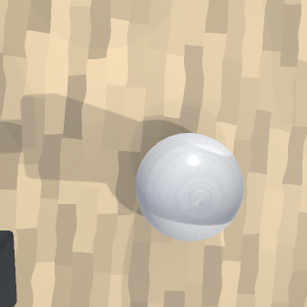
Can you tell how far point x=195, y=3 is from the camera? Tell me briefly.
Point x=195, y=3 lies at roughly 18.5 centimetres from the camera.
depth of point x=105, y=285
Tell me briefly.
The depth of point x=105, y=285 is 19.7 centimetres.
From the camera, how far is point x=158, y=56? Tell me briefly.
The depth of point x=158, y=56 is 18.6 centimetres.
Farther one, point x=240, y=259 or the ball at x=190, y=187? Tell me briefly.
Of point x=240, y=259 and the ball at x=190, y=187, the more remote from the camera is point x=240, y=259.
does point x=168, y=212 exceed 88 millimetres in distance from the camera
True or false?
True.
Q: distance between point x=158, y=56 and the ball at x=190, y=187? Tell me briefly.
The Euclidean distance from point x=158, y=56 to the ball at x=190, y=187 measures 6.5 centimetres.
